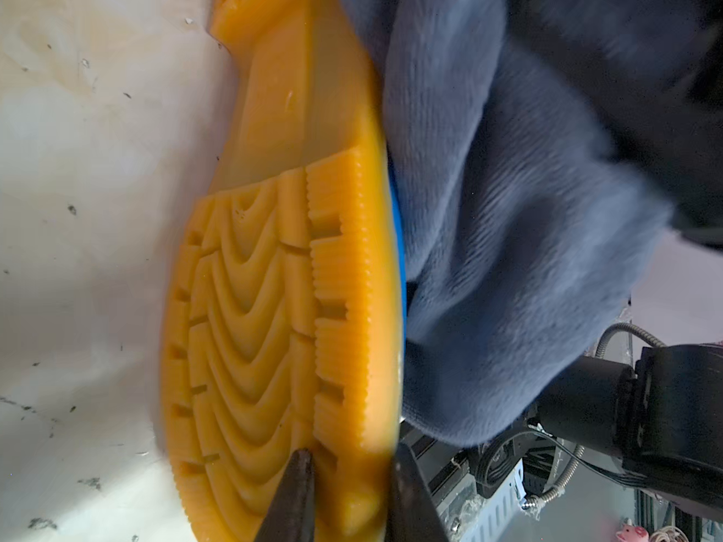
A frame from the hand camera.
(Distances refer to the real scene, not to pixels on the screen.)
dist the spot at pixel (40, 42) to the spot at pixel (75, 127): 2.2 centimeters
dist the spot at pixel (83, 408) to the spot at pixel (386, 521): 9.7 centimeters
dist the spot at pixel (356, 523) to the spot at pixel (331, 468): 1.1 centimeters
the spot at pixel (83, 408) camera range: 10.9 centimeters
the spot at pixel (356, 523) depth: 7.3 centimeters
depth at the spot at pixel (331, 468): 7.4 centimeters
